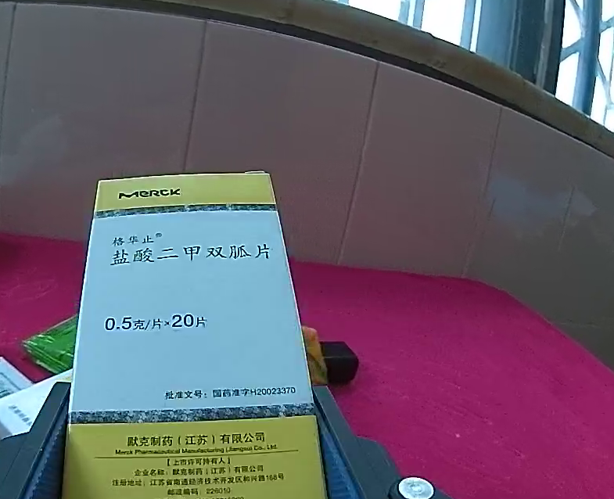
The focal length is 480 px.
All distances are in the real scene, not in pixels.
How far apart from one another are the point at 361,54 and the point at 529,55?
38.7cm

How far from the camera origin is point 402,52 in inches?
22.28

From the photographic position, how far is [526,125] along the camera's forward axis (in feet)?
2.01

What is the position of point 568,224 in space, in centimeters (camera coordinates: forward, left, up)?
(69.9, -42.8, 4.7)

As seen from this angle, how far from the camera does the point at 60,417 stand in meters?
0.09

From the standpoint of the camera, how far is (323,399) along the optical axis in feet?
0.35

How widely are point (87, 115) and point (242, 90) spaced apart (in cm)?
15.9

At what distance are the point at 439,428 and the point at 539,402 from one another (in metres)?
0.13

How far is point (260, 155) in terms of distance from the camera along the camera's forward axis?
503 mm

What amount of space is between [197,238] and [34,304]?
261 millimetres

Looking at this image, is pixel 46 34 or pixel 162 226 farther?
pixel 46 34

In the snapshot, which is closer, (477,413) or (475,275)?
(477,413)

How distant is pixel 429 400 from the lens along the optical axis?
335 mm

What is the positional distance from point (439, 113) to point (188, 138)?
0.994 feet

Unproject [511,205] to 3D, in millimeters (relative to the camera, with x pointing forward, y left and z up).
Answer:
(643, -295, 65)

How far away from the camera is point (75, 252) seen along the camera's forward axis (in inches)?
17.01

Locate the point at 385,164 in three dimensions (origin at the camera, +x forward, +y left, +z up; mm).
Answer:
(557, -94, 99)

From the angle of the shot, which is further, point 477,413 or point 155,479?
point 477,413

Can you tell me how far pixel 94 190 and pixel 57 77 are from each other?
0.12 meters

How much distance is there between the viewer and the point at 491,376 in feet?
1.29

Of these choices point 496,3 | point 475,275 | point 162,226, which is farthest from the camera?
point 496,3

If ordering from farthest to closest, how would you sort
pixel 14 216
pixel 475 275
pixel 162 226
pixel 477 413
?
pixel 475 275 > pixel 14 216 > pixel 477 413 > pixel 162 226

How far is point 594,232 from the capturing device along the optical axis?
0.73 meters
